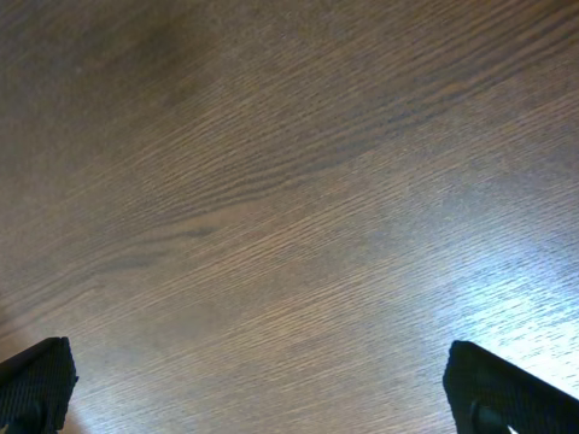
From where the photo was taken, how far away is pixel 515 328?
26.3 cm

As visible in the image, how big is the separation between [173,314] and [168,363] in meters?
0.041

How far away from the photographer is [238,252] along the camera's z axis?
0.270 m

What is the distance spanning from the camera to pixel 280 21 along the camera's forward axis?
0.241 metres

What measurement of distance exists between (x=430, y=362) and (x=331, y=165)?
0.149m

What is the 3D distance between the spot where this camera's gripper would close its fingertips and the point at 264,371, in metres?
0.206

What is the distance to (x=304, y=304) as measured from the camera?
0.273m

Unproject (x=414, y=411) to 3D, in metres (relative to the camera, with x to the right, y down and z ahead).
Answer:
(0.086, 0.136, 0.280)

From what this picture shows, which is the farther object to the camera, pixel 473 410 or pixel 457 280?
pixel 457 280

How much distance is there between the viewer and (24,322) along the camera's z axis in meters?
0.296

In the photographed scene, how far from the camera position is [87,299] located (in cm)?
28.7

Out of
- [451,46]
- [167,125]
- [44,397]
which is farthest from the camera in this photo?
[167,125]

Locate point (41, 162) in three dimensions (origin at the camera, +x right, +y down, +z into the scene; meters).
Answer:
(-0.182, -0.040, 0.271)

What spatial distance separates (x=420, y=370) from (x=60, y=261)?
0.272 metres

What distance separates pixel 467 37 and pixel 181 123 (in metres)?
0.182

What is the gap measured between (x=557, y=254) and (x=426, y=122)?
115 mm

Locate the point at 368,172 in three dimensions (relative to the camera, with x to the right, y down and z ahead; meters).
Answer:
(0.049, -0.028, 0.253)

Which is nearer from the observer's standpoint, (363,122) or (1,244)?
(363,122)

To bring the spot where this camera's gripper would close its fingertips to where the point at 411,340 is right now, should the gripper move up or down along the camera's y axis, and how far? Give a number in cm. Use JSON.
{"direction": "down", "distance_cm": 4.9}

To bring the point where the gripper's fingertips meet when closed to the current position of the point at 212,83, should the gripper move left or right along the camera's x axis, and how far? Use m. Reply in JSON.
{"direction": "left", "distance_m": 0.042}

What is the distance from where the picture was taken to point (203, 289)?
277 millimetres

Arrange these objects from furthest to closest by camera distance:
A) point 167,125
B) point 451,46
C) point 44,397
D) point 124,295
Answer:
point 124,295 > point 167,125 > point 451,46 > point 44,397

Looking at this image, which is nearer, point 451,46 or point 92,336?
point 451,46

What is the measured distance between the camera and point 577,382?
0.872 ft

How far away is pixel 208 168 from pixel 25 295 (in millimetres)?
183

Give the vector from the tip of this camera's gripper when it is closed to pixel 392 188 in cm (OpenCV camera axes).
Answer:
(7.3, -5.2, 15.9)

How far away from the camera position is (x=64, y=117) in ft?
0.864
